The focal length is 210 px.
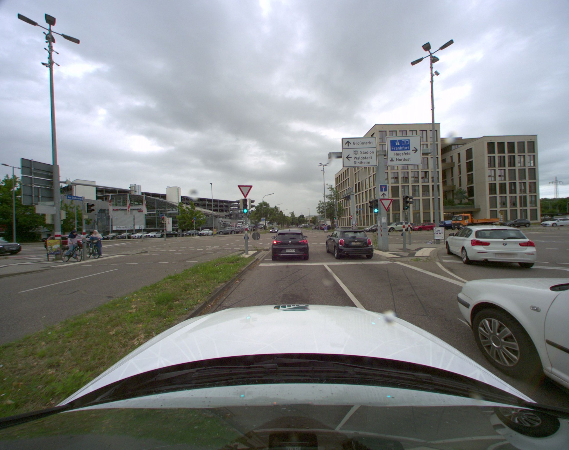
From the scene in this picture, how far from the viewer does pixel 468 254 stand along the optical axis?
25.1 ft

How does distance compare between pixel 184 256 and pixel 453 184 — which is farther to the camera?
pixel 453 184

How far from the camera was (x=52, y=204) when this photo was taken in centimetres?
1337

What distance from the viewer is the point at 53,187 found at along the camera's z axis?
1437 centimetres

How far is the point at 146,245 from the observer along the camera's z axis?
22.3 metres

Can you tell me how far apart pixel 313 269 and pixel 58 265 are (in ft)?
40.2

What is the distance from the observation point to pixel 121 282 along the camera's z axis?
247 inches

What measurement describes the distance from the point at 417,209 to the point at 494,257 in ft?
180

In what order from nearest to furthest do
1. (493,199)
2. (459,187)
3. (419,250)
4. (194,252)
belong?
(419,250) < (194,252) < (493,199) < (459,187)

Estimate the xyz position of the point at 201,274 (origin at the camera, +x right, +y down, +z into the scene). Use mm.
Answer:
(-2573, 1483, 6280)

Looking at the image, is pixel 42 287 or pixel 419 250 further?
pixel 419 250

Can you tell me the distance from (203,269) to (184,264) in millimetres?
2959

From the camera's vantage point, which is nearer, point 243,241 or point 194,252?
point 194,252

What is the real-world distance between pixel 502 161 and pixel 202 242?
75077mm

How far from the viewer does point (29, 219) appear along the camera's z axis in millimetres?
38308

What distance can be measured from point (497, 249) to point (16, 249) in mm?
34006

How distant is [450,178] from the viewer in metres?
66.9

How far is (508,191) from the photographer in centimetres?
5538

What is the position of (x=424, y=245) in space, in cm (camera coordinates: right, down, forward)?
(919, 149, 1443)

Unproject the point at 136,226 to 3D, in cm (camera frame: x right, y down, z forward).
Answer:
(-4093, 79, 5735)

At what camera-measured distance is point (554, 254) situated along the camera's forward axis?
9679mm

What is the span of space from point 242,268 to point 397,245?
12238 millimetres

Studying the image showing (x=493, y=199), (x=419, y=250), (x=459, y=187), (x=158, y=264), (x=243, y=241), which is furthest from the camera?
(x=459, y=187)
